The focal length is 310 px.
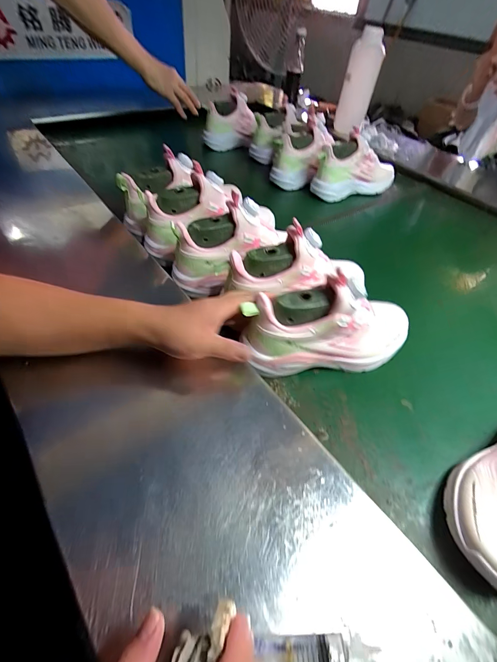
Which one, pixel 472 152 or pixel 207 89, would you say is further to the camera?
pixel 207 89

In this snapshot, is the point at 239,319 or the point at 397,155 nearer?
the point at 239,319

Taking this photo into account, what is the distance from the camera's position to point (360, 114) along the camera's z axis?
0.99 metres

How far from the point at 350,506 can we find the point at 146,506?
0.18m

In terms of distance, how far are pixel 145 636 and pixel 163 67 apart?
1.03 meters

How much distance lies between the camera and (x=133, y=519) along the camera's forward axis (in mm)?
265

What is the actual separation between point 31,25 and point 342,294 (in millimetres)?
1286

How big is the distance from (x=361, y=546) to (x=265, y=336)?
21.8cm

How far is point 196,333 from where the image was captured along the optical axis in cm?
32.2

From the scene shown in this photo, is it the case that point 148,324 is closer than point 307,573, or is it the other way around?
point 307,573

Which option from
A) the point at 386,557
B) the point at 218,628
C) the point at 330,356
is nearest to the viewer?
the point at 218,628

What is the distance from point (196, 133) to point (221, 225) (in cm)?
69.0

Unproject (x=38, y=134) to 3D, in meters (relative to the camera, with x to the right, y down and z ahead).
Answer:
(-0.701, -0.657, 1.025)

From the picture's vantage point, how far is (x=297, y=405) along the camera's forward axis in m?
0.38

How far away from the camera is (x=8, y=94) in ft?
3.12

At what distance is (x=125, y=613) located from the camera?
8.87 inches

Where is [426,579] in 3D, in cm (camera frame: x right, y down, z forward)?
(14.6, 20.5, 25.3)

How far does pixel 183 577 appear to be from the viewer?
0.24 m

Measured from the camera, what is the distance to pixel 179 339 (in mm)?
320

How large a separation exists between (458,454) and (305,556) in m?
0.22

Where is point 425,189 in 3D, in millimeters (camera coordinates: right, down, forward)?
(466, -371, 807)

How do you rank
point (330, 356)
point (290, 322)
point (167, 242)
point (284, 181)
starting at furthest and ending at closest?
point (284, 181) > point (167, 242) > point (330, 356) > point (290, 322)

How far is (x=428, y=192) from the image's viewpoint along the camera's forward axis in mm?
797
